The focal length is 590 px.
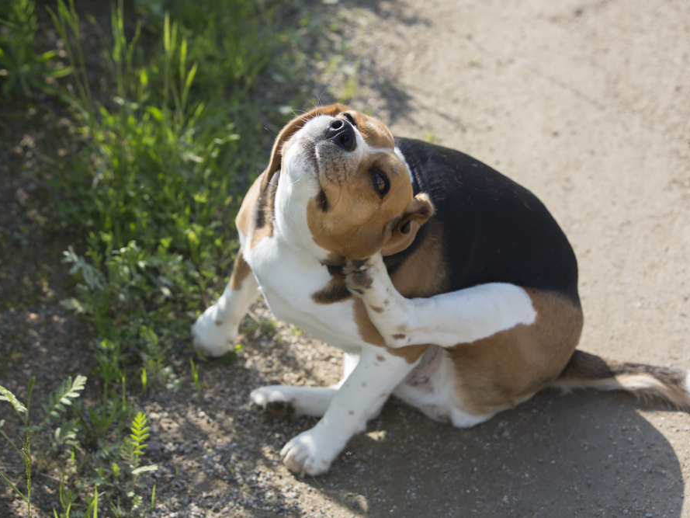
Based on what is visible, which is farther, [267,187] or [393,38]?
[393,38]

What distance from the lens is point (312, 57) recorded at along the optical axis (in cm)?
586

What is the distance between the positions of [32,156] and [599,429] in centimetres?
431

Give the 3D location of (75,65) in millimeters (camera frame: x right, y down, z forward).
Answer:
(-2289, -1643, 5065)

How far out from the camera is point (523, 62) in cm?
614

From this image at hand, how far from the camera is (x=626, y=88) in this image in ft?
19.2

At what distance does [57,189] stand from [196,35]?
6.65ft

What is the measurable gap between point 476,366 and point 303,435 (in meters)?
1.00

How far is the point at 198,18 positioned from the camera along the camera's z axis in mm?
5495

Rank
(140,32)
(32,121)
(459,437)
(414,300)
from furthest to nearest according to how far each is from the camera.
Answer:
(140,32), (32,121), (459,437), (414,300)

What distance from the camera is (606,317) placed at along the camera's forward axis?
4.17m

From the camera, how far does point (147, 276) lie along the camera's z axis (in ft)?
13.2

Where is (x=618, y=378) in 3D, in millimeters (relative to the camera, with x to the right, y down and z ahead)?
(1560, 682, 3387)

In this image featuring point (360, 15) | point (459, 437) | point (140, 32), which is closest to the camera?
point (459, 437)

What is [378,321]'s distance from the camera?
9.23 ft

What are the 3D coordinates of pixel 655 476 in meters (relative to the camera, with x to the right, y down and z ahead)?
(1.64, 1.15, 3.14)

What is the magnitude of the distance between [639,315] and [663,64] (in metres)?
3.29

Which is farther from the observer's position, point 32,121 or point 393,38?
point 393,38

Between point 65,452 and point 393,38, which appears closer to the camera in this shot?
point 65,452

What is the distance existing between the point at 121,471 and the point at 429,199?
205 centimetres

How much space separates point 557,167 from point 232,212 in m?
2.84

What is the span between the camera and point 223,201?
440 centimetres

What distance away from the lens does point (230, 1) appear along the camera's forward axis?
5.77 meters
